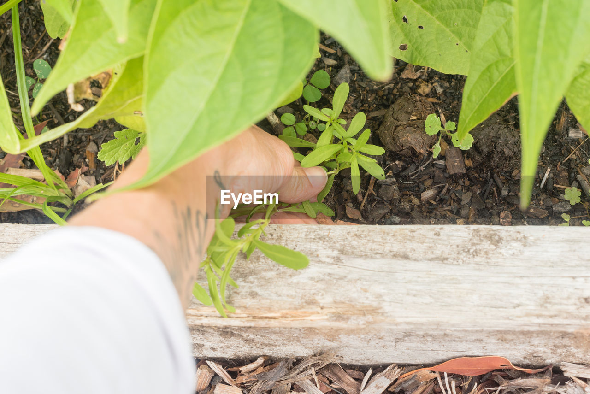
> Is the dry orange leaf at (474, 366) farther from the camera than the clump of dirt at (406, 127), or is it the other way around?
The clump of dirt
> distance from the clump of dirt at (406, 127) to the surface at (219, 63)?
0.203 metres
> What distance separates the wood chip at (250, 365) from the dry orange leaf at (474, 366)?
0.135 metres
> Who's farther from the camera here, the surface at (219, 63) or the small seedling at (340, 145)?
The small seedling at (340, 145)
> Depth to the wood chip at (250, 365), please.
0.289 metres
